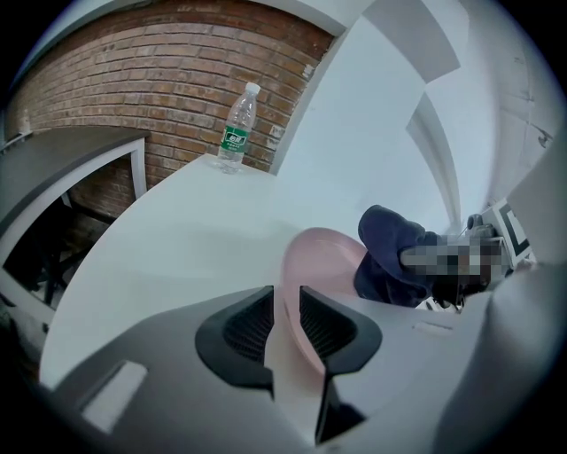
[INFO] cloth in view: Yes
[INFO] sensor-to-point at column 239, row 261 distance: 159 mm
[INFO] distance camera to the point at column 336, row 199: 571 mm
